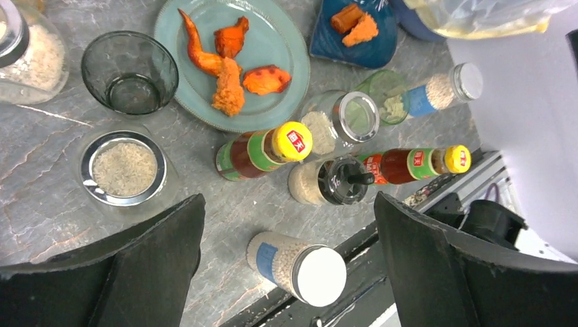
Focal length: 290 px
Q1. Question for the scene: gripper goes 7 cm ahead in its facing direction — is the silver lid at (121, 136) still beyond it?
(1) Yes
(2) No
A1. (1) Yes

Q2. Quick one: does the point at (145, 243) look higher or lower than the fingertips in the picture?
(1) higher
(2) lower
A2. (2) lower

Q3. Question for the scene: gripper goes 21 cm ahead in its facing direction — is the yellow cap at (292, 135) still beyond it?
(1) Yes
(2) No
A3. (2) No

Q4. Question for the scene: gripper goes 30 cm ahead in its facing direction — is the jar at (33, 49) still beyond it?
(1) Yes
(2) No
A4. (2) No

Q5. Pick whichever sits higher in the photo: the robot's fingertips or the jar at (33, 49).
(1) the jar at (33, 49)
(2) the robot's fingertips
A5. (1) the jar at (33, 49)

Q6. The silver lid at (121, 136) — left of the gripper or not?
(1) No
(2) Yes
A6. (2) Yes

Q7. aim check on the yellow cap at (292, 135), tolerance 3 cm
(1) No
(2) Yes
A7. (1) No

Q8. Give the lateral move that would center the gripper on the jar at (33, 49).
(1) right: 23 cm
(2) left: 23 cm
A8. (2) left: 23 cm

